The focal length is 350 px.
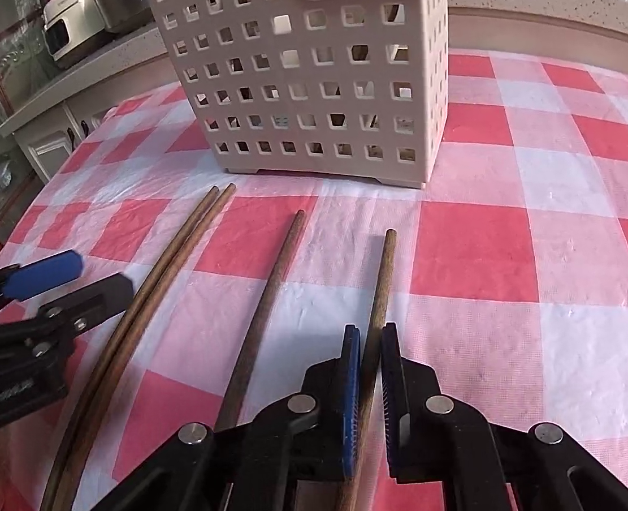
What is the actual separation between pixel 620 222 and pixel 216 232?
22.7cm

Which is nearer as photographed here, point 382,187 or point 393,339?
point 393,339

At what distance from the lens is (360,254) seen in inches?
6.35

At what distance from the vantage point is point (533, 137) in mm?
189

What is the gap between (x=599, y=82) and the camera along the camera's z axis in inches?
8.91

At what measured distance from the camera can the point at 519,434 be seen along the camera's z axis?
6.6 cm

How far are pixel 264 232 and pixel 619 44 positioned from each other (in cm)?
40.6

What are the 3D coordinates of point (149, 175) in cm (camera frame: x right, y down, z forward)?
(-14.2, -6.6, 26.9)

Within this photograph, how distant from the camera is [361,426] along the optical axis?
0.112m

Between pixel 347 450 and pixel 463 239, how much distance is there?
0.116 meters

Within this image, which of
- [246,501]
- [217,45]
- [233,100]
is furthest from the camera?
[233,100]

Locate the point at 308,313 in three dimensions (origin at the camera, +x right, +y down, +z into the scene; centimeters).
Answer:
(-0.3, 2.5, 14.8)

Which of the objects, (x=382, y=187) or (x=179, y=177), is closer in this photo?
(x=382, y=187)

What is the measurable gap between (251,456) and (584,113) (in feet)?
0.998

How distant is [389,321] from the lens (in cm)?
13.7

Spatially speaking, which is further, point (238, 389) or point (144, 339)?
point (144, 339)

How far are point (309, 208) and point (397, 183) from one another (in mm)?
50

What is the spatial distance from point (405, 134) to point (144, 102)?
17.05 inches

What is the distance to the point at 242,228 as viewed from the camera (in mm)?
194

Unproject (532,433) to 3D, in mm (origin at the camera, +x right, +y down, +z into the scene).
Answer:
(48, 42, 60)

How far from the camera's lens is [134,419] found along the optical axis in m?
0.135

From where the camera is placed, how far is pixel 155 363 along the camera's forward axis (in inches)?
5.93

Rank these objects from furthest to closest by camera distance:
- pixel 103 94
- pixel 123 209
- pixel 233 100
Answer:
1. pixel 103 94
2. pixel 123 209
3. pixel 233 100
